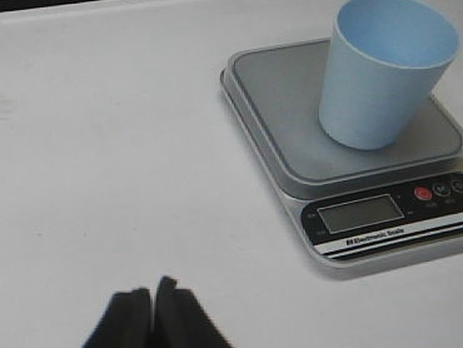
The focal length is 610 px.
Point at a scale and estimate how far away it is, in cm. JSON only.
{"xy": [409, 200], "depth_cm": 42.3}
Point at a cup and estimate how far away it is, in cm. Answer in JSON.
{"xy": [393, 46], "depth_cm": 41.9}
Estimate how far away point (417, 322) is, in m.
0.386
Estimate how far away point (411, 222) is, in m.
0.412
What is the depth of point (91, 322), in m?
0.380
